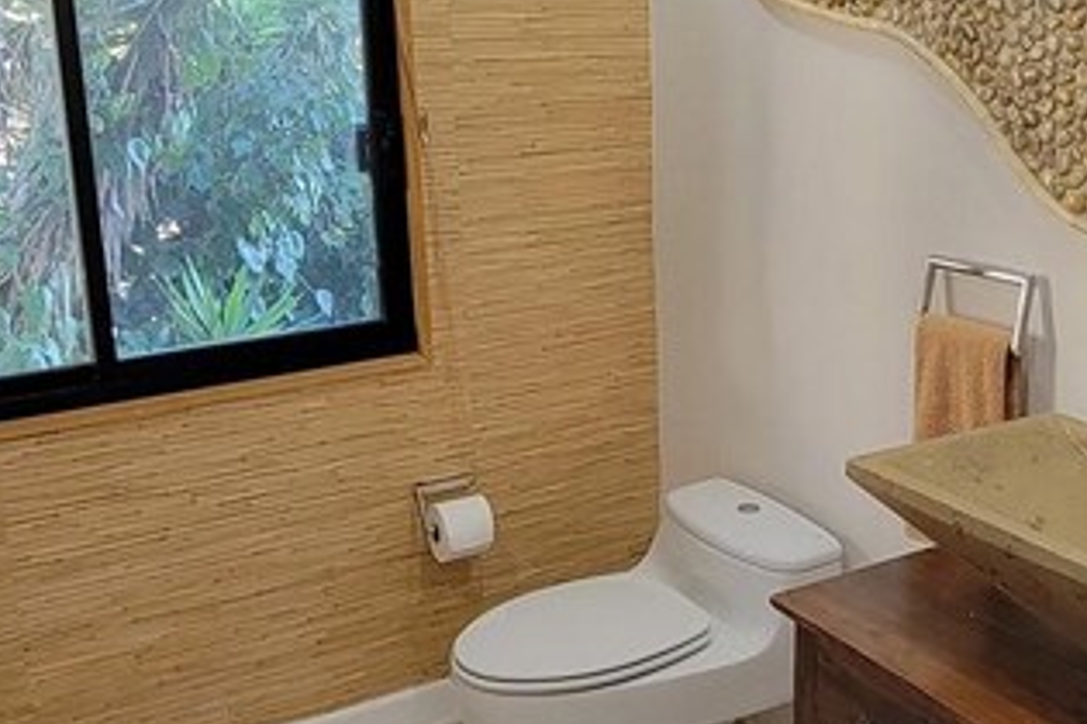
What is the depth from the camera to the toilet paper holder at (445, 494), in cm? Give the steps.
Opposite edges: (416, 520), (473, 477)
Actual size across the line of sight: about 15.1 cm
Size in the image = sqrt((473 - 416)^2 + (520 - 477)^2) = 71 px
Focal length: about 1320 px
Depth = focal length * actual size / size in the image = 1320 * 15.1 / 71 = 280.7 cm
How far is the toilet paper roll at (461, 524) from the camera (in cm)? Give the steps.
Opposite edges: (462, 495), (462, 561)
Actual size across the line of sight: about 13.6 cm
Size in the image = 561 - 495 = 66 px
Depth = focal length * actual size / size in the image = 1320 * 13.6 / 66 = 272.0 cm
